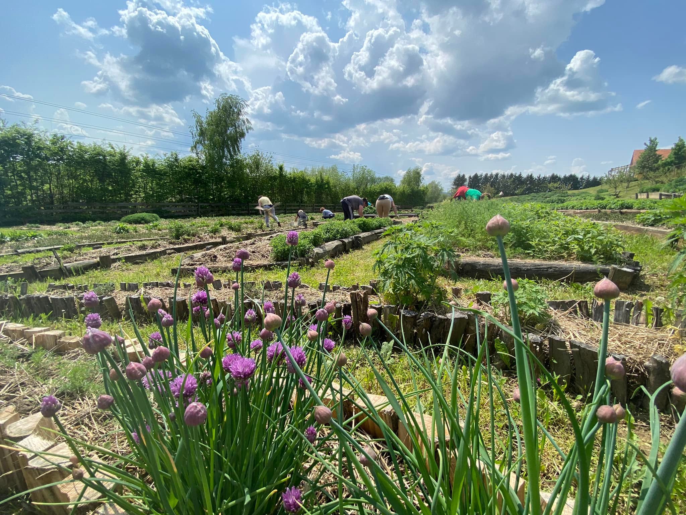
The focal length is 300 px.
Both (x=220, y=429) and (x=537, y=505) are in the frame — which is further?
(x=220, y=429)

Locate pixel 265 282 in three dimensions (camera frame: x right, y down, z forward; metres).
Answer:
(-0.97, 0.32, 3.76)

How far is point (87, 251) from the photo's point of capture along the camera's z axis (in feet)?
23.2

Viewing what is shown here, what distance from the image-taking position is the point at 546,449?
174cm

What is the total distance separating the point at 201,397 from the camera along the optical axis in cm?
108

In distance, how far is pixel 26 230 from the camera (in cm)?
1102

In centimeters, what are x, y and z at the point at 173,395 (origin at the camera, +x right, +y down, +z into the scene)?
(-54, 44, 95)

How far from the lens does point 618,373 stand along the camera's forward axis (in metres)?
0.62

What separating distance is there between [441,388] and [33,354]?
2765mm

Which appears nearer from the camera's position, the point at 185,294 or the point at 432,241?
the point at 432,241

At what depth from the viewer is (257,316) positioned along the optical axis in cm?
195

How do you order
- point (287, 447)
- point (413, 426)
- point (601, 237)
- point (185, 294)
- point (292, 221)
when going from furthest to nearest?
point (292, 221)
point (601, 237)
point (185, 294)
point (413, 426)
point (287, 447)

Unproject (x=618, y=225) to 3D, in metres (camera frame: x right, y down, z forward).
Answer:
(8.29, -0.97, 9.05)

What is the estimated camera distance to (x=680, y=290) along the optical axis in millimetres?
2307

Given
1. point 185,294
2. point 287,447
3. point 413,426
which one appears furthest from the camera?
point 185,294

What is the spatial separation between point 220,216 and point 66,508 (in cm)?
2305

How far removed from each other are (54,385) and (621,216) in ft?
54.4

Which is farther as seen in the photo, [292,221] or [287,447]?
[292,221]

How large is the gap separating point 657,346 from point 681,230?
1.25 meters

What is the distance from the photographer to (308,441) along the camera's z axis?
2.25ft

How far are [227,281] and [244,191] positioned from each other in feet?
79.2

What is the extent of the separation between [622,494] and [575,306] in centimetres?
176

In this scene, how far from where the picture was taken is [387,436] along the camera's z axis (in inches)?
32.4
